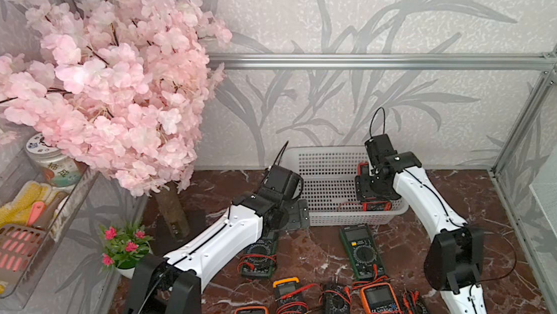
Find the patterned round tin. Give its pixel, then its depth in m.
(66, 173), 0.737 m
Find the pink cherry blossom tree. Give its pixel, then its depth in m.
(118, 78), 0.533 m
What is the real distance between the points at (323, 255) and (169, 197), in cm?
43.2
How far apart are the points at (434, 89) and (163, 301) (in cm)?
90.3
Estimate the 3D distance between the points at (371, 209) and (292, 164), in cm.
28.8
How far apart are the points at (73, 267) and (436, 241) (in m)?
0.844
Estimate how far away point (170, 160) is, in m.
0.691
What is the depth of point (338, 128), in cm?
116.0
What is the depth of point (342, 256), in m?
1.026
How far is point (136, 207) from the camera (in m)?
1.199
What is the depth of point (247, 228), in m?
0.612
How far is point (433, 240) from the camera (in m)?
0.678
